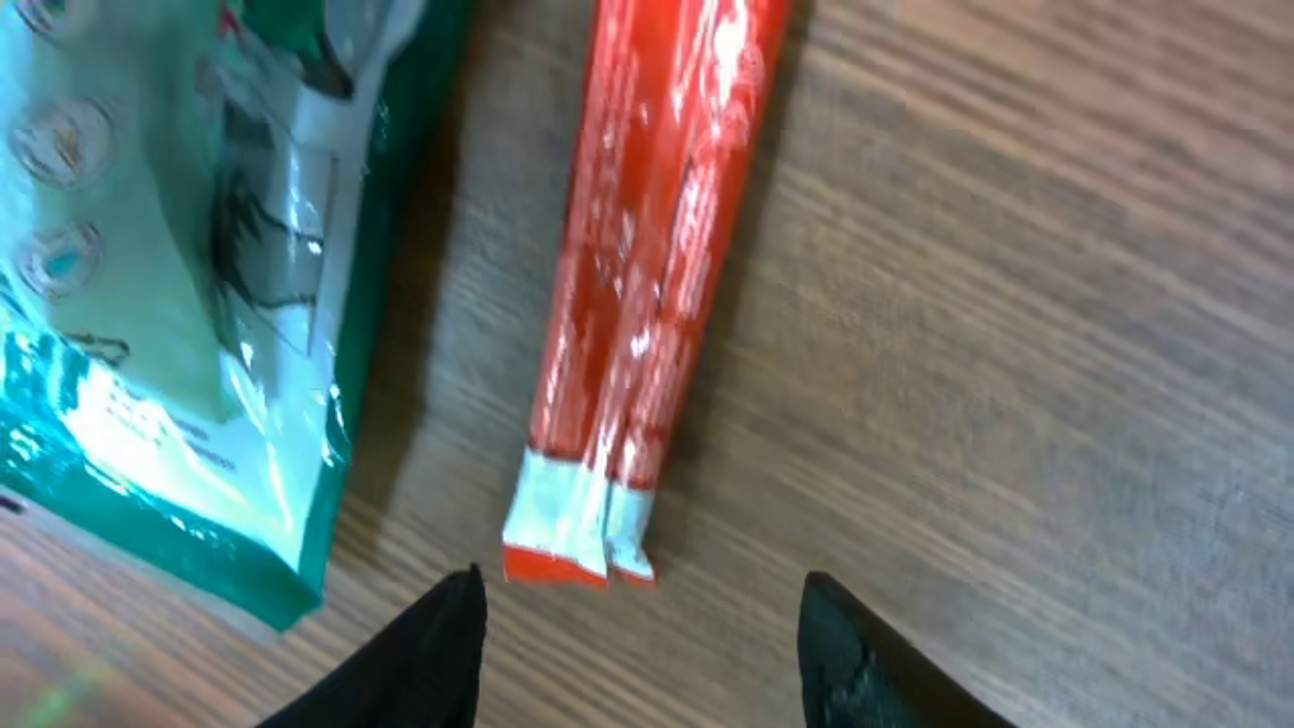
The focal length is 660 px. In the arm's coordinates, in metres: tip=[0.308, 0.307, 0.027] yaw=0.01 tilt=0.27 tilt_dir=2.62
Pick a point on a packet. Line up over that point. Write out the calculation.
Packet: at (684, 57)
Spot straight below the gripper: (685, 487)
Offset right in the picture ≈ 0.001 m
Offset up in the picture ≈ 0.077 m
Picture right, in the arm's axes = (cos(yaw), sin(yaw)) = (cos(0.01), sin(0.01)) = (1.000, 0.010)
Picture up, in the arm's axes = (-sin(yaw), cos(yaw)) = (-0.010, 1.000)
Move = offset right * picture right + offset up * picture up = 0.001 * (1.000, 0.010) + 0.077 * (-0.010, 1.000) = (0.000, 0.077) m
Target = tip + move = (0.308, 0.307) + (0.000, 0.077) = (0.308, 0.384) m
Distance to move = sqrt(0.000^2 + 0.077^2) = 0.077 m
Already lined up (within 0.02 m)? 0.077 >= 0.02, so no
